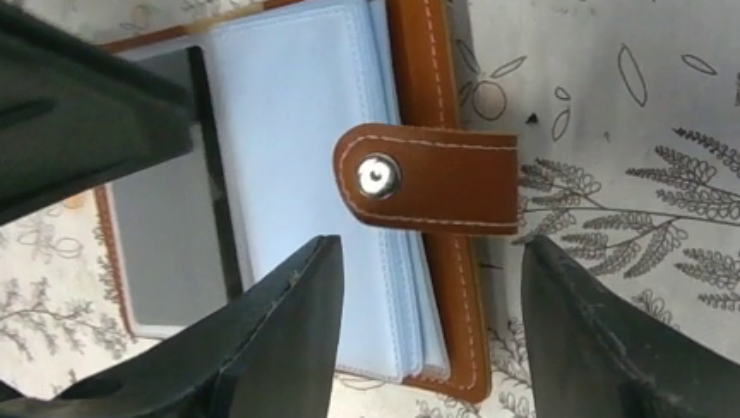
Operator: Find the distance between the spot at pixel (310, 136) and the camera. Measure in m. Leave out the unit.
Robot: 0.190
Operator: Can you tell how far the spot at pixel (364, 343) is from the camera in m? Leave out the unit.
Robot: 0.192
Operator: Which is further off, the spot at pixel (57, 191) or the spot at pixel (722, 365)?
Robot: spot at pixel (57, 191)
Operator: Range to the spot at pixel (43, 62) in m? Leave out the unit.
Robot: 0.186
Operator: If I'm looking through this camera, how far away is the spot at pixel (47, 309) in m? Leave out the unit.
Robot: 0.330
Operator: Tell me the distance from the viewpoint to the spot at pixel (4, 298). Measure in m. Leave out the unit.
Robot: 0.353
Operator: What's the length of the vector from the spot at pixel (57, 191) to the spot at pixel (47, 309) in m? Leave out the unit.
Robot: 0.154
